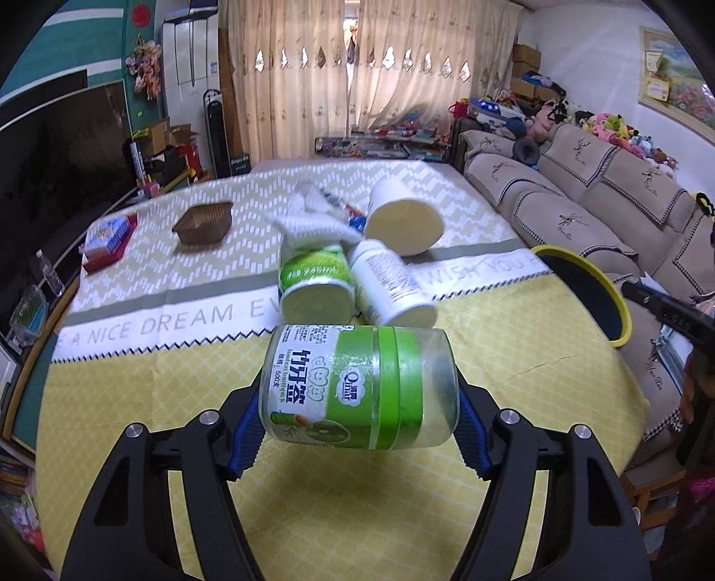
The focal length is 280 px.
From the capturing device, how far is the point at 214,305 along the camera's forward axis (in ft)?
0.74

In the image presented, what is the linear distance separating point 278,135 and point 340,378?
2924 mm

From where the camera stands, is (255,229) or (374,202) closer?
(374,202)

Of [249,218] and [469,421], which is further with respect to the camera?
[249,218]

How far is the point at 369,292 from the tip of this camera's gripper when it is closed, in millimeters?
67

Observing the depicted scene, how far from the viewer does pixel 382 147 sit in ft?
7.50

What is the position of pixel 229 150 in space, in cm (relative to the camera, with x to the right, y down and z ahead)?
(-117.1, -133.6, 211.9)

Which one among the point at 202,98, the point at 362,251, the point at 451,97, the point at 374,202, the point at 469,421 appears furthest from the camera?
the point at 451,97

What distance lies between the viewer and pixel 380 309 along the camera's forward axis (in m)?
0.18

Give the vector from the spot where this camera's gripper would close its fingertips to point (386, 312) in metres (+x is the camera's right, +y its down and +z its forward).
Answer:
(0.020, -0.023, 0.042)

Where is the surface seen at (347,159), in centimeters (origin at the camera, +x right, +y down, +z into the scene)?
(-6.6, -118.8, 222.8)

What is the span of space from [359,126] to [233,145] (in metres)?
1.27

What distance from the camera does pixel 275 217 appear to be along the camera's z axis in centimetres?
16.7

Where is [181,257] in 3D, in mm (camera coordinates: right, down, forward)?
(-203, -44, 274)

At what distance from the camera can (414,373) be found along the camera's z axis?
91 mm

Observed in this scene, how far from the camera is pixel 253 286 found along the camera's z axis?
24.3cm

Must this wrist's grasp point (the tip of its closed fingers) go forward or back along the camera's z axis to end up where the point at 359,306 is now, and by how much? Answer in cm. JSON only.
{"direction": "forward", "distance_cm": 6.5}

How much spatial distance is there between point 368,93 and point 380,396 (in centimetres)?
297.3

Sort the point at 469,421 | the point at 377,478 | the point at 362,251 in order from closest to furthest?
the point at 469,421, the point at 377,478, the point at 362,251

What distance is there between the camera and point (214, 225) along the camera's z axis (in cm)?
28.0

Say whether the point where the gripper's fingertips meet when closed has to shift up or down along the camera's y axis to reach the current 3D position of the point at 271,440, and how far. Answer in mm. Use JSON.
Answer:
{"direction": "down", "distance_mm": 55}

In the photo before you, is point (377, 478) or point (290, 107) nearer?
point (377, 478)

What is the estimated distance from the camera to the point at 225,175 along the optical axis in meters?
2.07

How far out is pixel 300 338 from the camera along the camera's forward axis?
0.10m

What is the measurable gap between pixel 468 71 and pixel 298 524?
324.4cm

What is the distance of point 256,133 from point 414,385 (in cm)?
296.6

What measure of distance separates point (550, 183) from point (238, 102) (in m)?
2.84
